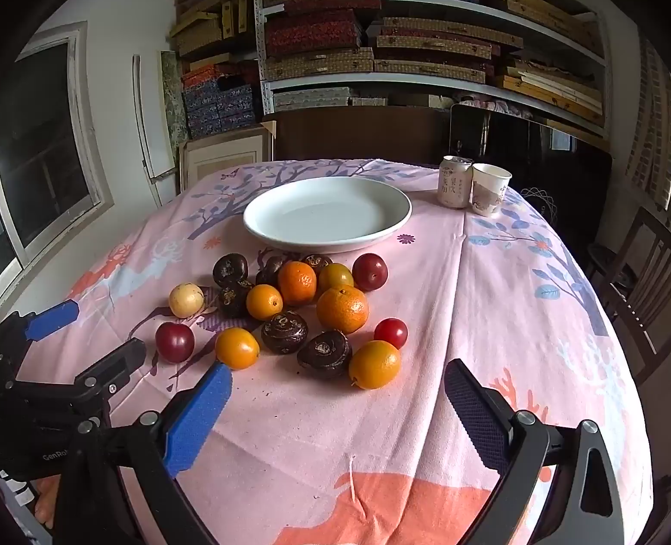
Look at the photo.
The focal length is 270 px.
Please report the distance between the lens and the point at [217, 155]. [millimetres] 1291 mm
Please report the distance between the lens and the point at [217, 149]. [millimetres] 1278 mm
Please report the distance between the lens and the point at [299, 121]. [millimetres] 1188 mm
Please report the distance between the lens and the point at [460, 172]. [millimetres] 405 mm
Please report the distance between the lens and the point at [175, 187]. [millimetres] 1429 mm
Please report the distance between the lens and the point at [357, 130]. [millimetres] 1154 mm
